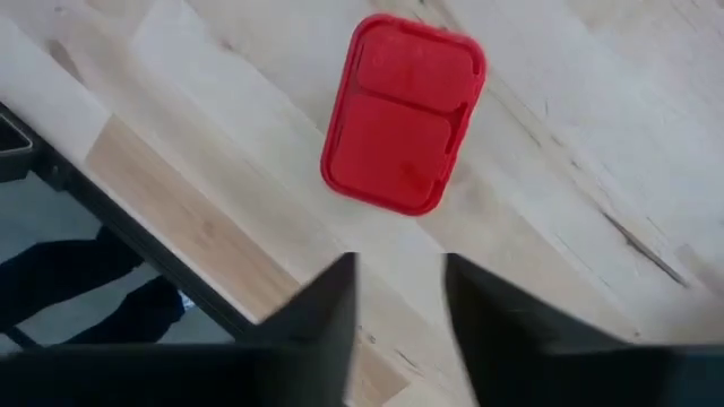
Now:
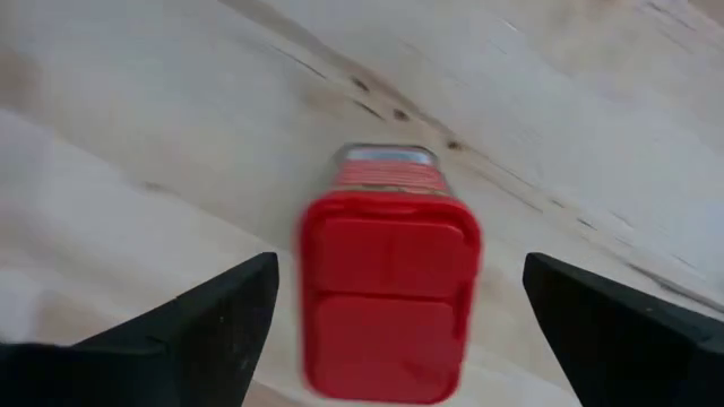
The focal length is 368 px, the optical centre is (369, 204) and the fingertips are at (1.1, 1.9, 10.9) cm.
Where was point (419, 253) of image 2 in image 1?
[438, 70]
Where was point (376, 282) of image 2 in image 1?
[399, 87]
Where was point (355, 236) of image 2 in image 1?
[394, 45]
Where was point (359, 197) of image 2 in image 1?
[404, 20]
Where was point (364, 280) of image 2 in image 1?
[391, 84]
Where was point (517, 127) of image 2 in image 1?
[537, 62]
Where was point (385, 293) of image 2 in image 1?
[404, 98]
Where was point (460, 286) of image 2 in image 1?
[462, 106]
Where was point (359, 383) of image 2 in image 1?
[363, 175]
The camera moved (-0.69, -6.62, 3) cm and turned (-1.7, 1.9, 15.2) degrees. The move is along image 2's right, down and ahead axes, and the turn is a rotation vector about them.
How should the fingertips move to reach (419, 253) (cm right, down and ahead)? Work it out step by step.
Same point in image 1: (438, 70)
Lens distortion: small
Corrected for the turn = (438, 70) rotated by (1.7, -1.9, -15.2) degrees = (387, 46)
Parallax in y = 46 - 253 = -207 px
Pixels from centre = 46 - 204 = -158 px
Depth = (focal length * move down - pixels from centre * move ahead) / parallax = (368 * (-6.62) - (-158) * 3) / (-207) = (-2436.16 - (-474)) / (-207) = -1962.16 / (-207) = 9.5 cm
Right of the camera = (x - centre x) * depth / focal length = (419 - 369) * 9.5 / 368 = 1.3 cm
Down from the camera = (y - centre y) * depth / focal length = (253 - 204) * 9.5 / 368 = 1.3 cm
Offset = (right, down, depth) - fingertips = (1.3, 1.3, 9.5) - (1.1, 1.9, 10.9) = (0.2, -0.6, -1.4) cm
Is that point where the fingertips would close? maybe
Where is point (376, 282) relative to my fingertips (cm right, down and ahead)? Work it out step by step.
Same point in image 1: (399, 87)
Lens distortion: small
Corrected for the turn = (399, 87) rotated by (1.7, -1.9, -15.2) degrees = (354, 73)
Parallax in y = 73 - 282 = -209 px
Pixels from centre = 73 - 204 = -131 px
Depth = (focal length * move down - pixels from centre * move ahead) / parallax = (368 * (-6.62) - (-131) * 3) / (-209) = (-2436.16 - (-393)) / (-209) = -2043.16 / (-209) = 9.8 cm
Right of the camera = (x - centre x) * depth / focal length = (376 - 369) * 9.8 / 368 = 0.2 cm
Down from the camera = (y - centre y) * depth / focal length = (282 - 204) * 9.8 / 368 = 2.1 cm
Offset = (right, down, depth) - fingertips = (0.2, 2.1, 9.8) - (1.1, 1.9, 10.9) = (-0.9, 0.2, -1.1) cm
Is that point where the fingertips would close? yes
